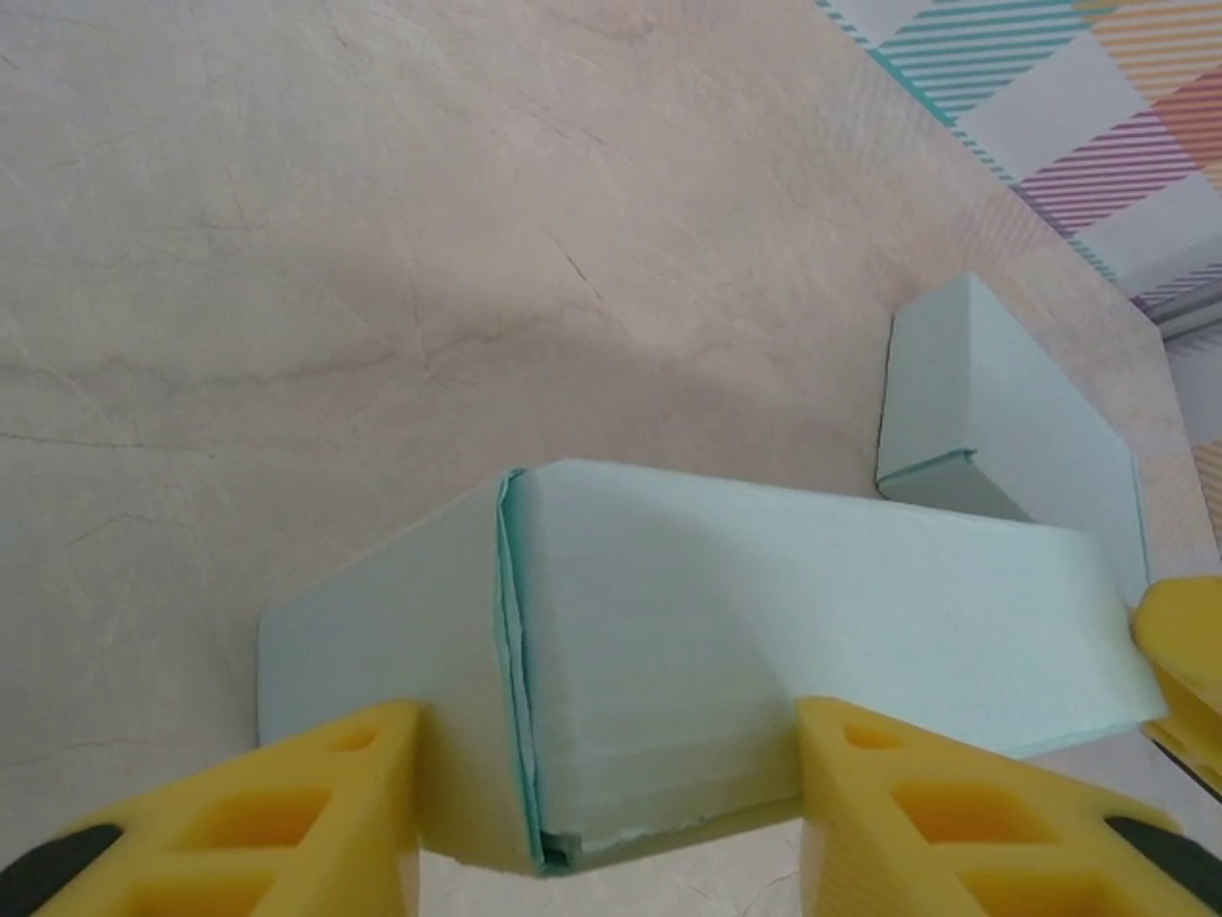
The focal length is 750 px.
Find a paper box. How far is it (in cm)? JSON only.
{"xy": [608, 631], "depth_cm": 8.1}
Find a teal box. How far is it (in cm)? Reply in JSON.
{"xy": [990, 434], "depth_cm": 29.0}
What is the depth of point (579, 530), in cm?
8.3
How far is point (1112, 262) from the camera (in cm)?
63.2
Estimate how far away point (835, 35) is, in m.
0.415
